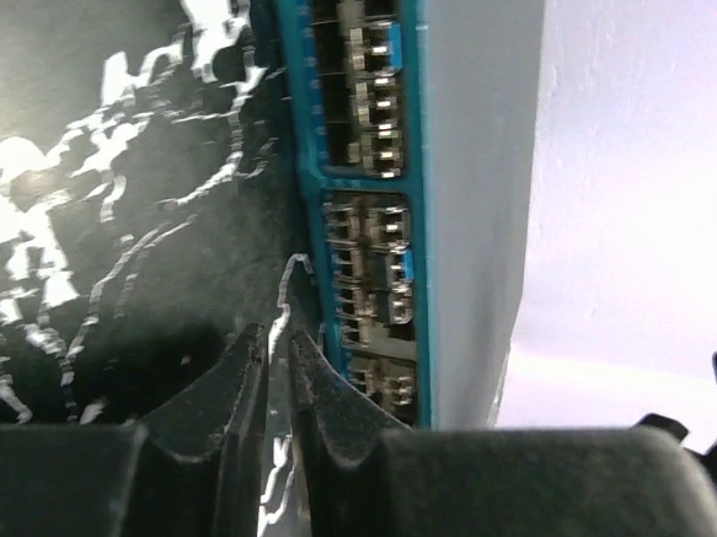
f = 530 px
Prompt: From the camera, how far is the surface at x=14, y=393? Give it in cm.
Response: ~8.7 cm

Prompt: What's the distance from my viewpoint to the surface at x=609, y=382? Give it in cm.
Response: ~90.6 cm

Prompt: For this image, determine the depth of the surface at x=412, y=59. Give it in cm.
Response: ~14.2 cm

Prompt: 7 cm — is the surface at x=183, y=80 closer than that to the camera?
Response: No

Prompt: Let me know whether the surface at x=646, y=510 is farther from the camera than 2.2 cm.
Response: Yes

